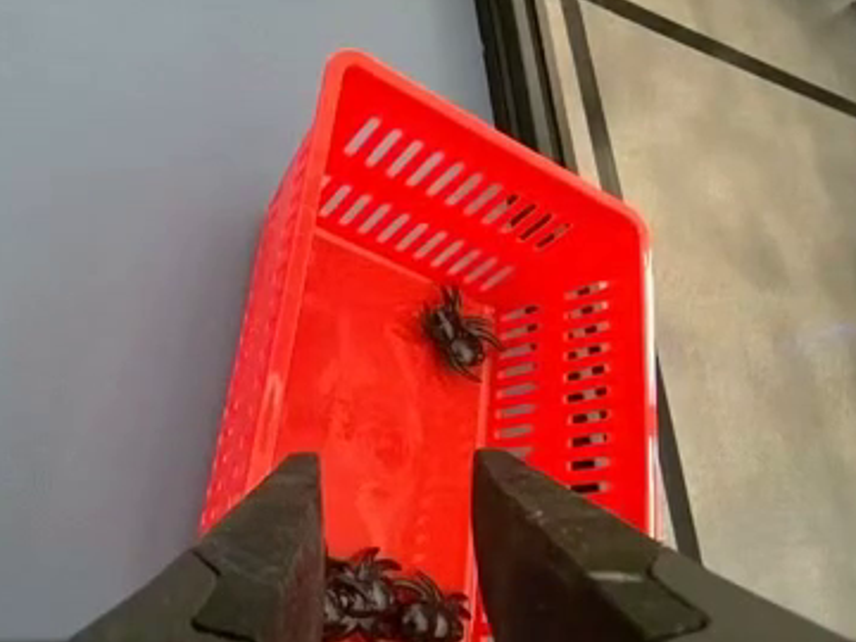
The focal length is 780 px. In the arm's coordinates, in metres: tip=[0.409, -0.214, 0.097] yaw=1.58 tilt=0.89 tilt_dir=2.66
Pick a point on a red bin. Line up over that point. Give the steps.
Red bin: pixel (341, 296)
Where the gripper would land: (156, 573)
Error right in the picture ≈ 0.050 m
Error up in the picture ≈ 0.086 m
Picture right, in the arm's axes = (cos(yaw), sin(yaw)) = (cos(1.58), sin(1.58)) = (-0.009, 1.000)
Picture up, in the arm's axes = (-sin(yaw), cos(yaw)) = (-1.000, -0.009)
Move = error right · picture right + error up · picture up = 0.050 · (-0.009, 1.000) + 0.086 · (-1.000, -0.009) = (-0.086, 0.049) m
Goal = tip + move = (0.409, -0.214) + (-0.086, 0.049) = (0.323, -0.165) m
Length of the move = √((-0.086)² + 0.049²) = 0.099 m
Lined up before moving (within 0.02 m)? 0.099 ≥ 0.02, so no
